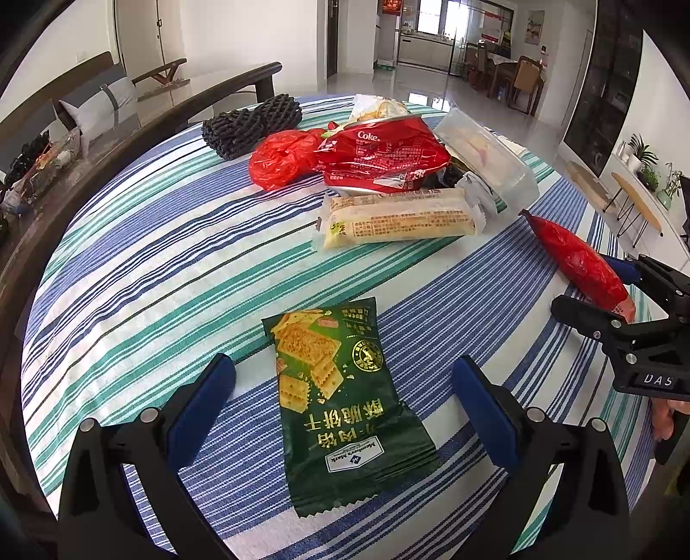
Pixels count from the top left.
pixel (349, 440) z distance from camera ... 0.08 m
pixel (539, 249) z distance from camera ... 0.16 m
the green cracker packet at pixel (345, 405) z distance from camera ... 0.09 m
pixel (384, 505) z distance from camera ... 0.08 m
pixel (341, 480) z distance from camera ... 0.07 m
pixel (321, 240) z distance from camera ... 0.15 m
